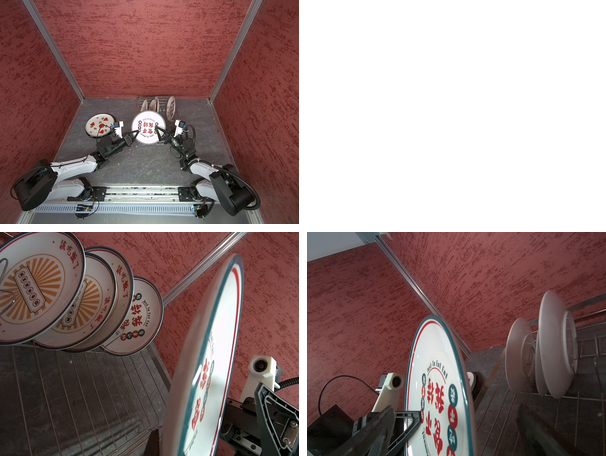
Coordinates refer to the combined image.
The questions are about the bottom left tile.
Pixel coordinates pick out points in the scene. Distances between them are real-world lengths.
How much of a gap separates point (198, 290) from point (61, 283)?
0.664 m

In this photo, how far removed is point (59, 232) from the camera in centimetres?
25.9

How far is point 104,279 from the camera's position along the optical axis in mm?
295

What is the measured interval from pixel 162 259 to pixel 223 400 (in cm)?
58.5

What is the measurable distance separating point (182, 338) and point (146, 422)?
461 mm

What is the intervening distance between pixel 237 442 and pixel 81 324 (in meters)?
0.287

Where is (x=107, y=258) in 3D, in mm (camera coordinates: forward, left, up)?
(319, 79, 154)

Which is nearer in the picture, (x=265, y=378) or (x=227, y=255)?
(x=265, y=378)

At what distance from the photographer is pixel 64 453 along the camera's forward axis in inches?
9.51

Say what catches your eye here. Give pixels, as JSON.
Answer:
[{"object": "dish rack", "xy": [66, 394]}]

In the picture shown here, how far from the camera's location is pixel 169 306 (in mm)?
842

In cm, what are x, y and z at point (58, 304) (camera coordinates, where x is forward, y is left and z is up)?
(22.7, 12.0, 4.9)

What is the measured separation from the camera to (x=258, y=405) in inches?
5.77

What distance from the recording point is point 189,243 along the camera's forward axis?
63.7 cm

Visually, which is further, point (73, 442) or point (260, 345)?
point (260, 345)

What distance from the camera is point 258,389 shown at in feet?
0.485

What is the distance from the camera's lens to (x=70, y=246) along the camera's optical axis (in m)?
0.250

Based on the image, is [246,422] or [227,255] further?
[227,255]
